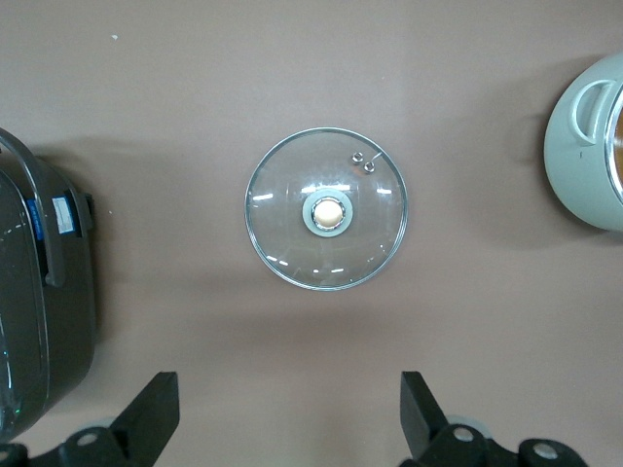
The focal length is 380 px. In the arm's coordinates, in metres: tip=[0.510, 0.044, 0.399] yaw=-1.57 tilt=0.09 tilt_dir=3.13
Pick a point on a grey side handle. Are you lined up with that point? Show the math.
Grey side handle: at (54, 277)
Where the gripper would land: (307, 231)
Gap right in the picture ≈ -0.287 m
Gap up in the picture ≈ -0.023 m
Picture right, in the arm's axes = (cos(yaw), sin(yaw)) = (cos(-1.57), sin(-1.57)) = (0.001, -1.000)
Picture up, in the arm's axes = (-sin(yaw), cos(yaw)) = (1.000, 0.001)
Move = gap right × picture right + gap up × picture up = -0.287 × (0.001, -1.000) + (-0.023) × (1.000, 0.001) = (-0.023, 0.287) m
New position = tip + move = (0.510, 0.044) + (-0.023, 0.287) = (0.487, 0.331) m
Distance to move = √((-0.023)² + 0.287²) = 0.288 m
Lined up (within 0.02 m)? 0.288 ≥ 0.02, so no
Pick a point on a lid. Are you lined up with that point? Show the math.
Lid: at (325, 209)
Where the gripper would land: (307, 231)
Gap right in the picture ≈ 0.026 m
Gap up in the picture ≈ 0.036 m
Picture right, in the arm's axes = (cos(yaw), sin(yaw)) = (cos(-1.57), sin(-1.57)) = (0.001, -1.000)
Picture up, in the arm's axes = (-sin(yaw), cos(yaw)) = (1.000, 0.001)
Move = gap right × picture right + gap up × picture up = 0.026 × (0.001, -1.000) + 0.036 × (1.000, 0.001) = (0.036, -0.026) m
New position = tip + move = (0.510, 0.044) + (0.036, -0.026) = (0.546, 0.018) m
Distance to move = √(0.036² + (-0.026)²) = 0.044 m
Lined up (within 0.02 m)? 0.044 ≥ 0.02, so no
